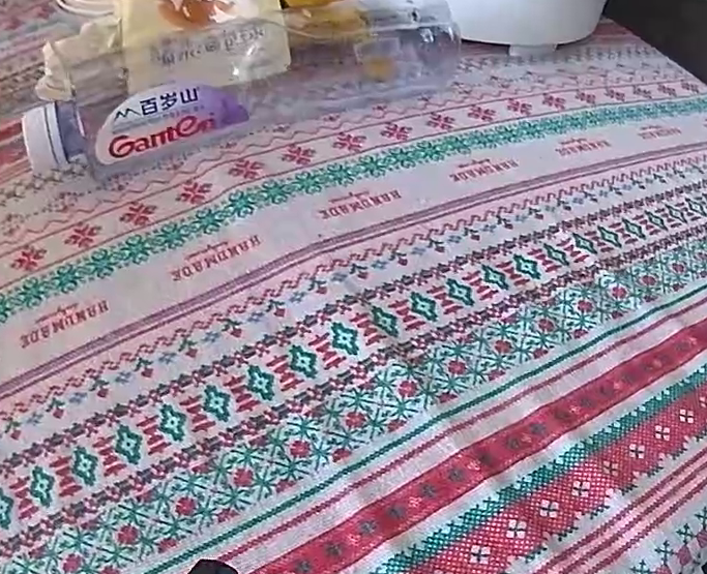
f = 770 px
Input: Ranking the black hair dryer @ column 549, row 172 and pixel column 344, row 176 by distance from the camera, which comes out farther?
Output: Can't see any black hair dryer
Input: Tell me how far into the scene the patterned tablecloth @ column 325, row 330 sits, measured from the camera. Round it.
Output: Approximately 25 cm
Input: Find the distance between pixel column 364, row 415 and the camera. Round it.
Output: Approximately 22 cm
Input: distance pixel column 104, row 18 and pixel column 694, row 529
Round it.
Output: Approximately 40 cm
